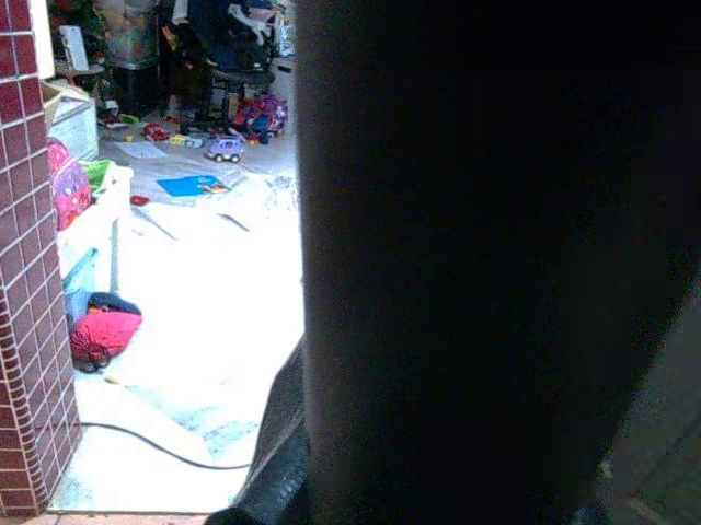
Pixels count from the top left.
The distance from the camera to the spot at (x=394, y=481) is 80 millimeters.
The spot at (x=82, y=363) lies at a distance from the spot at (x=682, y=208) of about 1199 millimeters.
From the viewpoint of this photo, the spot at (x=496, y=240) is 68 millimeters away.
The straight-line distance between the spot at (x=394, y=481) and the spot at (x=363, y=139) is 60 millimeters.
Measured from the camera, the spot at (x=666, y=54) is 62 millimeters away.
